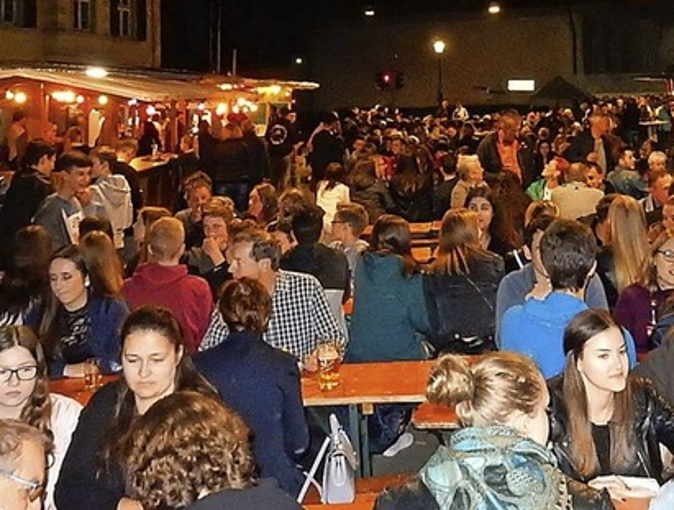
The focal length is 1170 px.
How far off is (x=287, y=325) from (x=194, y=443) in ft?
12.2

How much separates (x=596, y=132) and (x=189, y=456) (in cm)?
1239

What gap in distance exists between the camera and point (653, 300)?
23.4ft

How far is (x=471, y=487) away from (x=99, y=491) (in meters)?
2.09

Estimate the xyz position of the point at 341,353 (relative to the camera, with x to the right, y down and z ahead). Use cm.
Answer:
(3, 60, 719)

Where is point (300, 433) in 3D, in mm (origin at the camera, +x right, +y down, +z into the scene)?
(-168, 825, 5452)

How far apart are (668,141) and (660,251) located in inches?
651

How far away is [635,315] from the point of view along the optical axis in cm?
717

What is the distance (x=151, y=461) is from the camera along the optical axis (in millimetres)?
3296

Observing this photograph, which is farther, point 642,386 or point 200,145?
point 200,145

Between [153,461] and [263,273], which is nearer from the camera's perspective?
[153,461]

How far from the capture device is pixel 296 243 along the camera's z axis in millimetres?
8719

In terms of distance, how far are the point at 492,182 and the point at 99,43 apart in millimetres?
26321

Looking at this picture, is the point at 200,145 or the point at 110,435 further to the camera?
the point at 200,145

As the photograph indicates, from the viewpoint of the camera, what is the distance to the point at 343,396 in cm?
650

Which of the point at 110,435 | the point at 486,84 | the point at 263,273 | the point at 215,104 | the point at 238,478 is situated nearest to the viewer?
the point at 238,478

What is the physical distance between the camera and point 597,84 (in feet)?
174

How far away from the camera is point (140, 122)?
74.1ft

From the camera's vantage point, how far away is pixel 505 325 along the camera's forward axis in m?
5.71

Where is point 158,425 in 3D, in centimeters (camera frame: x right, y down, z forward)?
(-51, 49, 337)

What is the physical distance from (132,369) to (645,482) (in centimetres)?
199

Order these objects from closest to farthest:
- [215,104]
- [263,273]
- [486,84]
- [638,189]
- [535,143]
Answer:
[263,273] → [638,189] → [535,143] → [215,104] → [486,84]

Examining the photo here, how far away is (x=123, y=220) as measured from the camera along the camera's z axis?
39.1 feet
